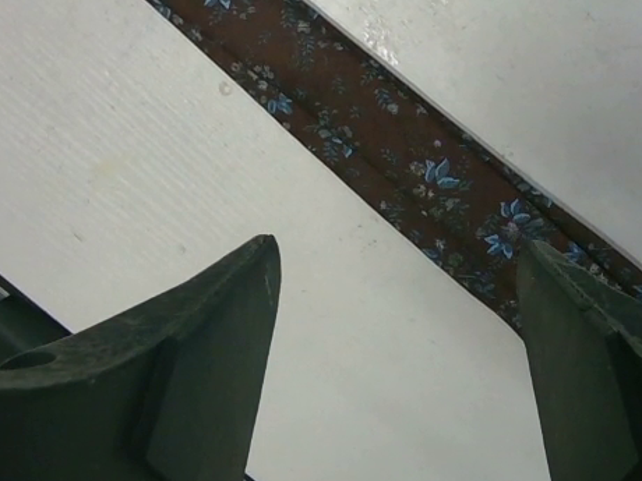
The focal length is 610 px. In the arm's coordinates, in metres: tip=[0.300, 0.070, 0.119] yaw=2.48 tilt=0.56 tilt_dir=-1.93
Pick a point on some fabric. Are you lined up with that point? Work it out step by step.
Fabric: at (444, 191)
Going straight down, the gripper lands at: (447, 137)
Offset right in the image ~ -0.001 m
Offset up in the image ~ -0.022 m
Image right, in the arm's axes = (cos(yaw), sin(yaw)) = (cos(2.48), sin(2.48)) = (-0.789, 0.614)
Image up, in the arm's axes = (-sin(yaw), cos(yaw)) = (-0.614, -0.789)
Move = offset right * image right + offset up * image up = -0.001 * (-0.789, 0.614) + (-0.022) * (-0.614, -0.789) = (0.014, 0.017) m
Target = tip + move = (0.300, 0.070) + (0.014, 0.017) = (0.314, 0.087) m
Distance to move = sqrt(0.014**2 + 0.017**2) = 0.022 m
Lined up (within 0.02 m)? 0.022 >= 0.02, so no
